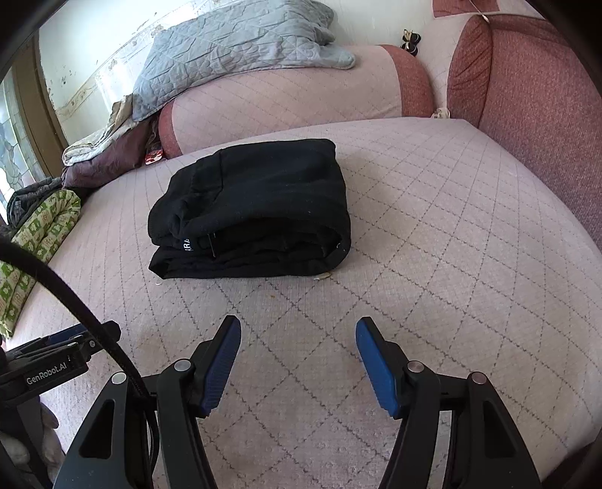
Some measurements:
Would you say point [109, 180] lies more than 100 cm from where the camera is?
Answer:
no
Would you say the pink bolster at [286, 102] lies more than 100 cm from where the camera is?
Answer:
no
Would you say the pants at [256, 211] lies more than 30 cm from where the camera is?
Answer:
no
Would you say point [149, 299] lies more than 10 cm from where the camera is?
Answer:
yes
Would you say point [364, 401] lies more than 4 cm from where the camera is?
Answer:
yes
